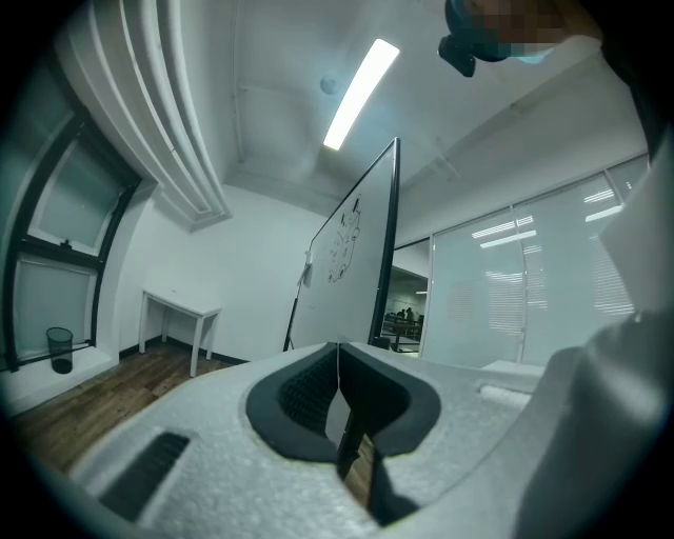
estimated depth of point (417, 286) (metres): 3.44
point (241, 195) depth (from camera) (metres): 2.18
point (228, 363) depth (from camera) (metres): 1.78
point (480, 301) camera depth (metres): 1.34
point (412, 315) distance from viewpoint (metres): 3.28
range to point (313, 183) (metres): 2.74
